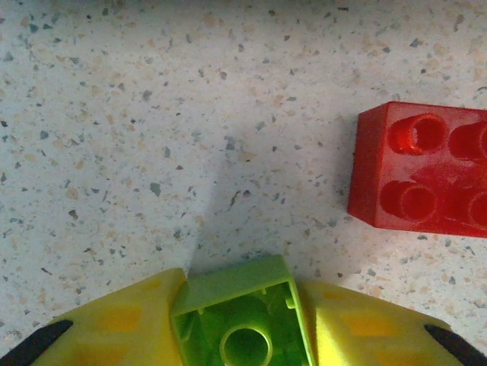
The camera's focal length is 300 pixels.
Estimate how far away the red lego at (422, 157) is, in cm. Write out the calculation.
True span ≈ 3.1 cm
Endpoints: (416, 231), (428, 104)
Span in pixels = √((428 - 416)² + (231 - 104)²) = 128 px
Distance from the camera = focal length × true span / span in pixels = 300 × 3.1 / 128 = 7.3 cm
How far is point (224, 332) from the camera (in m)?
0.075
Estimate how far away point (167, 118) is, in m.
0.091
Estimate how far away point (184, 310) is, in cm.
7.1
